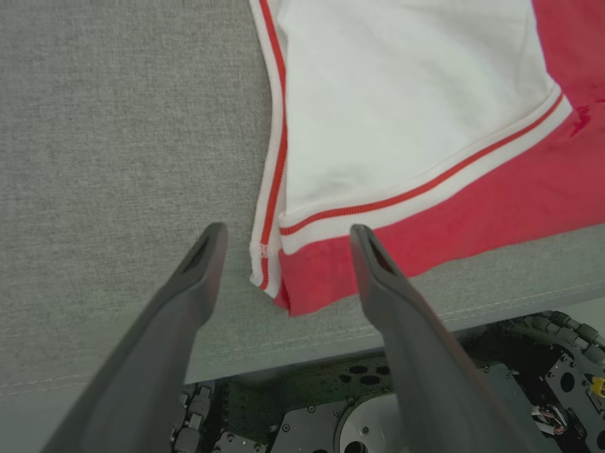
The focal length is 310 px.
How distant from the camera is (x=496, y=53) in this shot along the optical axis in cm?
14.9

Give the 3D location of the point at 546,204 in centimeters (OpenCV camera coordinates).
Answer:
(13.1, -1.2, 17.2)

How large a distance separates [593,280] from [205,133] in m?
0.247

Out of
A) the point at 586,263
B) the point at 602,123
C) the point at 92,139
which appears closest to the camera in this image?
the point at 92,139

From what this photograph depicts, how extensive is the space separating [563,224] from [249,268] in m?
0.173

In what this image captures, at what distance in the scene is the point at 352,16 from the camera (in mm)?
133

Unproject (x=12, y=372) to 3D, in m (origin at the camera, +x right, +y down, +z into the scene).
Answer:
(-0.125, 0.064, 0.121)

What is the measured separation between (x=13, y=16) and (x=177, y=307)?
144 mm

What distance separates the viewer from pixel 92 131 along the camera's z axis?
119 millimetres

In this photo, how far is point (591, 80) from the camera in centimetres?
17.4

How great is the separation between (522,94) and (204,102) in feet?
0.504

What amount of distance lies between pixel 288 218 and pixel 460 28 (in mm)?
121

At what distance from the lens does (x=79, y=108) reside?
0.117 meters

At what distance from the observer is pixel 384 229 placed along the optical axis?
5.81 inches

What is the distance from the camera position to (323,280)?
0.141 meters

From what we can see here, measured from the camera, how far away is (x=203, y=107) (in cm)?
12.8

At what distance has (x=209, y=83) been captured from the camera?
5.05 inches

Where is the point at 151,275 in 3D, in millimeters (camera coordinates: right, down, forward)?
(-65, 21, 129)

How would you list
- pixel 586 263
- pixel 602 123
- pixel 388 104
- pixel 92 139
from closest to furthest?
pixel 92 139, pixel 388 104, pixel 602 123, pixel 586 263

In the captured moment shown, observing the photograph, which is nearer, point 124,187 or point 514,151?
point 124,187

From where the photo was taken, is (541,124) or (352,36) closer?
(352,36)

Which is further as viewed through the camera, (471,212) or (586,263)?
(586,263)

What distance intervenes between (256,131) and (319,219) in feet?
0.157
